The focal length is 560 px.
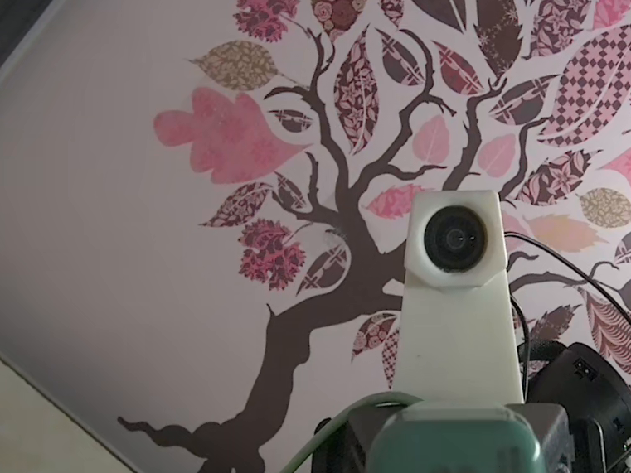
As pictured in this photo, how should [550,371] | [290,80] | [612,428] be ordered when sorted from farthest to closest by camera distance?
1. [290,80]
2. [550,371]
3. [612,428]

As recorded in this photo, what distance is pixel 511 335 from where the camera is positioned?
0.176 meters

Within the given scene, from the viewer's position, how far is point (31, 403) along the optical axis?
0.694 metres

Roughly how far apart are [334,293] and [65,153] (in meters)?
0.368

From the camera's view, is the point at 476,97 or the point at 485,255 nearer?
the point at 485,255

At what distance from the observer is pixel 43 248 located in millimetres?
797

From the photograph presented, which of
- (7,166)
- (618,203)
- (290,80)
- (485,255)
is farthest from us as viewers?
(7,166)

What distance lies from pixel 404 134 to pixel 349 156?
0.073 m

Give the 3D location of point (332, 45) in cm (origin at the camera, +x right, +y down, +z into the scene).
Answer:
(3.0, -22.1, 71.7)

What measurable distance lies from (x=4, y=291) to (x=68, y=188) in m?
0.146

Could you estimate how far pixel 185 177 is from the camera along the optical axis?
75.9 cm

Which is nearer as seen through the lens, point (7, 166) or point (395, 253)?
point (395, 253)

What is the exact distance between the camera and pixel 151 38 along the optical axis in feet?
2.510

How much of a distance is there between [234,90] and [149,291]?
0.848ft

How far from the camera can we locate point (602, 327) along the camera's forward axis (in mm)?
643

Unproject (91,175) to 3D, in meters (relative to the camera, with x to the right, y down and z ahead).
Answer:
(-0.262, -0.068, 0.783)

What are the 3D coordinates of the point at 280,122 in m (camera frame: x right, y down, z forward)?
(-0.033, -0.132, 0.732)

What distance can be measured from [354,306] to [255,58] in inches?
12.31

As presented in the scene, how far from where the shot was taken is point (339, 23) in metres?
0.715

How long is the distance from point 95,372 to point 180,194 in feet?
0.784

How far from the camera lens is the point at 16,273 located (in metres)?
0.804

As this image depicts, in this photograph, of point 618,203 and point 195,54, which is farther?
point 195,54

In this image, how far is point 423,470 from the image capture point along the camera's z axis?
0.080m
